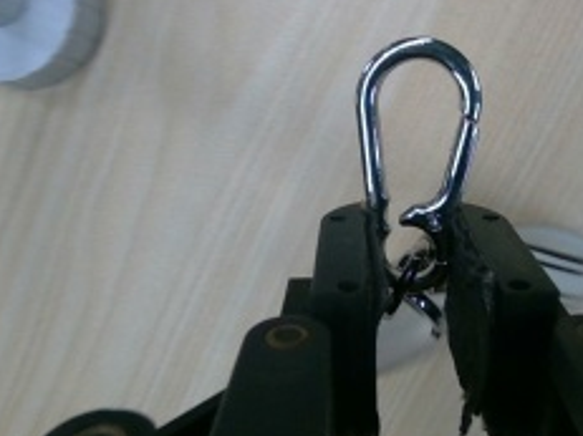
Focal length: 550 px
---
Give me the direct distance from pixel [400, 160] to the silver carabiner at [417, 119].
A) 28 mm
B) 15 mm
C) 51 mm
B) 15 mm
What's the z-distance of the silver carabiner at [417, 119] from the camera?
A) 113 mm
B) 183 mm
B) 183 mm
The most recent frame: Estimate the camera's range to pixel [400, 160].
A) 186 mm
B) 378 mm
A) 186 mm
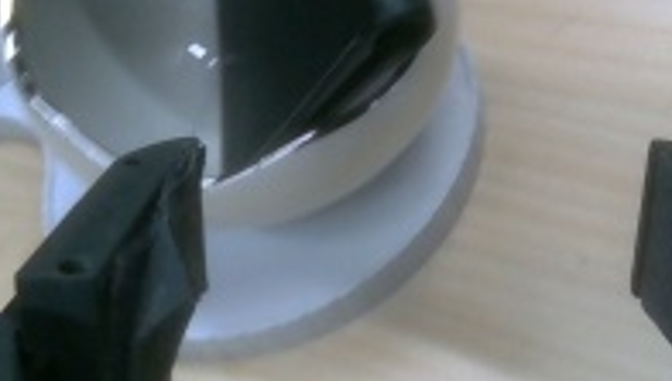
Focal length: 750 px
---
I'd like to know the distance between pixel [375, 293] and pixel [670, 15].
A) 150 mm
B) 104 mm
A) 150 mm
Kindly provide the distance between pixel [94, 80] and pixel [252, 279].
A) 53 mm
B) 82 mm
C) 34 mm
B) 82 mm
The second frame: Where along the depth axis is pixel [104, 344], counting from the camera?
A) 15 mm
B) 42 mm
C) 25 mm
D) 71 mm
D) 71 mm
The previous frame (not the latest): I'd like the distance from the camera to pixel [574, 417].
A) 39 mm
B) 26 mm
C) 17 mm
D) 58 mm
D) 58 mm
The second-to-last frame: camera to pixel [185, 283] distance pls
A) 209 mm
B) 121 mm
A) 209 mm
